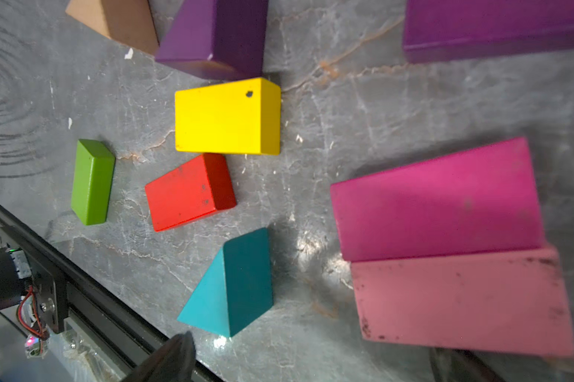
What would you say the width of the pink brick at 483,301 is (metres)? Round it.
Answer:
around 0.03 m
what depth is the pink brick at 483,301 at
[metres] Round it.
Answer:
around 0.07 m
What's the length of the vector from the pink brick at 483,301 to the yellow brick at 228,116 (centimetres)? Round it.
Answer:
around 12 cm
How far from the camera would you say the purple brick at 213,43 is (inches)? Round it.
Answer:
around 4 in
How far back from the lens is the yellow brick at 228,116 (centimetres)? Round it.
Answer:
around 12 cm
